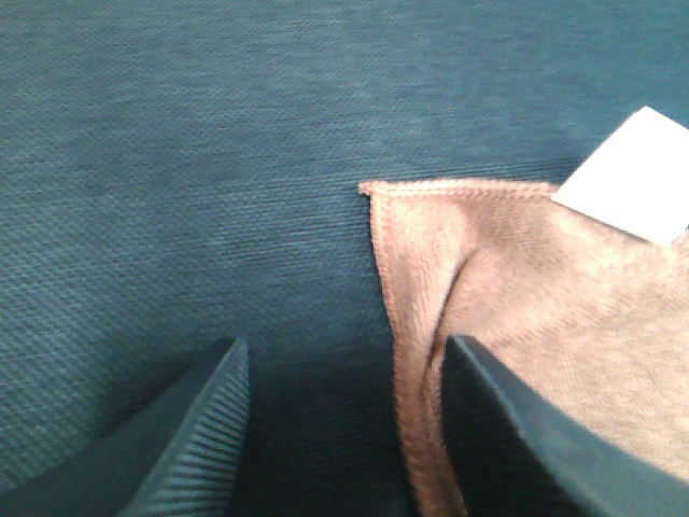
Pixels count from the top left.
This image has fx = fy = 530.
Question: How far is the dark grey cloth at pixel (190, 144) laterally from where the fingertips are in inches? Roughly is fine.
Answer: left 2 inches

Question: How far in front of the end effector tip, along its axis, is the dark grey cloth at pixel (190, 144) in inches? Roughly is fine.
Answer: approximately 2 inches

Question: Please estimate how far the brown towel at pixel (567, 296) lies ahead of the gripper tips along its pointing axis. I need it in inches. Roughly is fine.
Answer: approximately 1 inch

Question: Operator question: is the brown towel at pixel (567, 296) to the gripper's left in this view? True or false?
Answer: false

